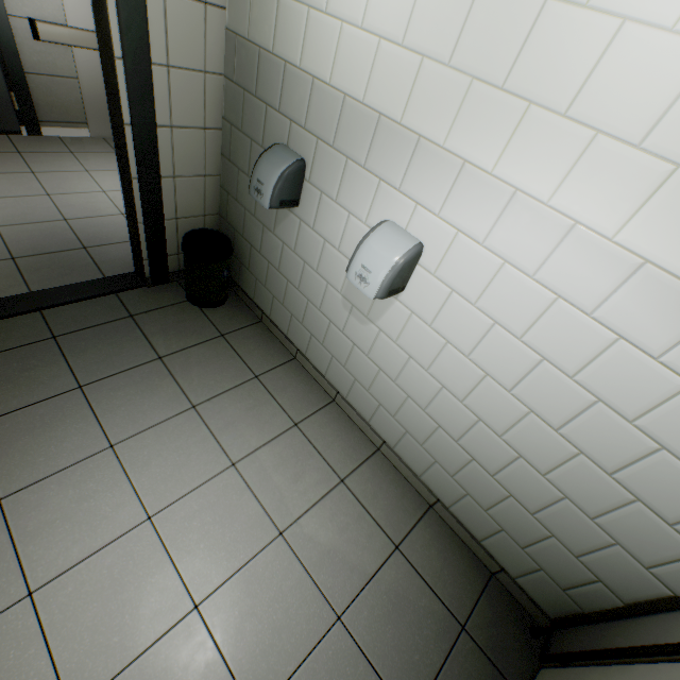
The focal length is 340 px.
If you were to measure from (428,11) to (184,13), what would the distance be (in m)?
1.52

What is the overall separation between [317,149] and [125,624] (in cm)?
254

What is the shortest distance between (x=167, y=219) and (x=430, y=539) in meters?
3.00

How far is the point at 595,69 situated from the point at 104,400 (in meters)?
2.84

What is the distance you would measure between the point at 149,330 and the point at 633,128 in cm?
294

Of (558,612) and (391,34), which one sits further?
(558,612)

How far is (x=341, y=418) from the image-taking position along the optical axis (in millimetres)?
2588

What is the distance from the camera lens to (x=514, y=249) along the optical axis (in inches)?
55.0

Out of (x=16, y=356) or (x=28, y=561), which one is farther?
(x=16, y=356)

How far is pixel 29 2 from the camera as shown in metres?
3.54

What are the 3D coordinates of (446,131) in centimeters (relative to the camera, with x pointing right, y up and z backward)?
(45, 87, -142)

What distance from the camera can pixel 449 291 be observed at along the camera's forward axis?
65.7 inches

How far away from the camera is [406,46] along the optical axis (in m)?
1.42

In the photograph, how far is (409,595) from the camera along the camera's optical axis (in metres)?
1.90

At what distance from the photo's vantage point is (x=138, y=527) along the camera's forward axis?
177 centimetres

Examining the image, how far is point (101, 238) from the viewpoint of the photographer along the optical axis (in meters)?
3.24

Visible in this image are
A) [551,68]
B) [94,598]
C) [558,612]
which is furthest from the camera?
[558,612]

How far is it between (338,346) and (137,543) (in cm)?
158

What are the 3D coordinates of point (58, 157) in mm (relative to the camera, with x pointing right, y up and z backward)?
(-3313, 2148, -4008)

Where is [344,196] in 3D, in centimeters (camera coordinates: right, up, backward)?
(3, 82, -193)

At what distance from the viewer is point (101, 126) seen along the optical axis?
4578mm

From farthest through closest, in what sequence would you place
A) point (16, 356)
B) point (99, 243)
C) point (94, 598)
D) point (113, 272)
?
1. point (99, 243)
2. point (113, 272)
3. point (16, 356)
4. point (94, 598)
